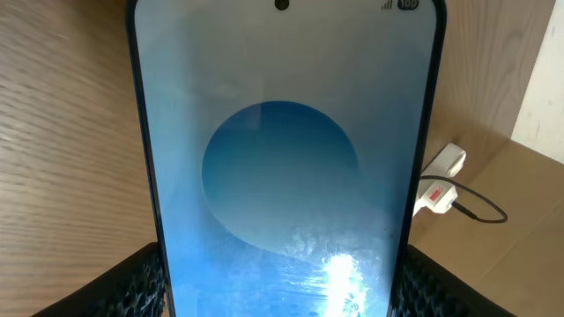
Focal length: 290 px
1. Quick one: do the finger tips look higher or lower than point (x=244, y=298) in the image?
higher
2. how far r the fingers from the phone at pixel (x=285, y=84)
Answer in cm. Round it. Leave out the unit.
6
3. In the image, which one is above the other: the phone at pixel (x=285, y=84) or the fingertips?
the phone at pixel (x=285, y=84)
